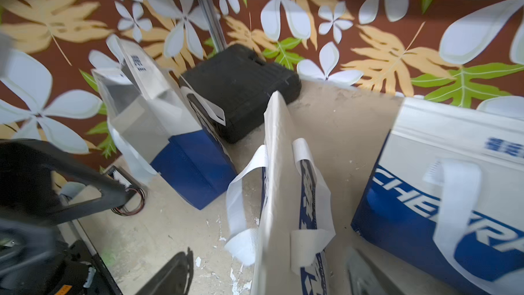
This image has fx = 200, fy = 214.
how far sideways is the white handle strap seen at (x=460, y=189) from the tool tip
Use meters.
Roughly 0.172 m to the right.
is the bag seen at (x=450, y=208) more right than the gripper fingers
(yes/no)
Yes.
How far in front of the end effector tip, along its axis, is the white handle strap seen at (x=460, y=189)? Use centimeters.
Around 8.1 cm forward.
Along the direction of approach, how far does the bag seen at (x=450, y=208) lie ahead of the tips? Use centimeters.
Roughly 8.1 cm ahead of the tips.
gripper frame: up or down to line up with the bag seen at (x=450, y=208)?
You'd move down.
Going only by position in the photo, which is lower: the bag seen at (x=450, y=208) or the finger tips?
In the photo, the finger tips appear lower than the bag seen at (x=450, y=208).
